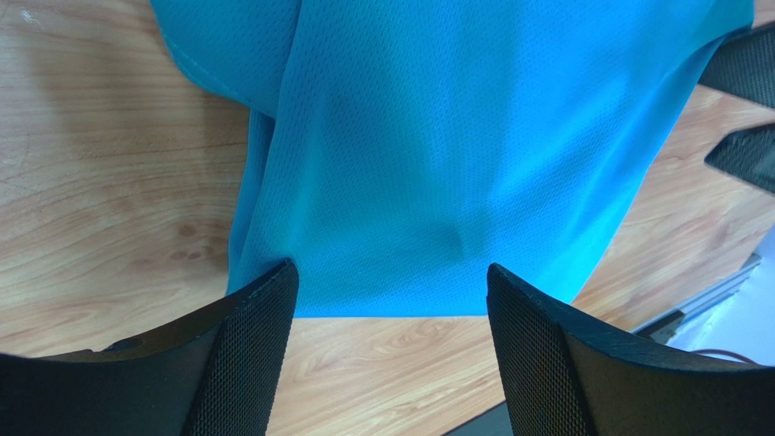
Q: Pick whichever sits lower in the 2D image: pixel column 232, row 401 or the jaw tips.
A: pixel column 232, row 401
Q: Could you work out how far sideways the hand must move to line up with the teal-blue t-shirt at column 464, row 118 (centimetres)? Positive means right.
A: 2.6
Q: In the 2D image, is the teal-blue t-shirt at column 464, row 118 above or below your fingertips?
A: above
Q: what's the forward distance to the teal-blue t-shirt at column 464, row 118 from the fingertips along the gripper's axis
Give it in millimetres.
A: 39
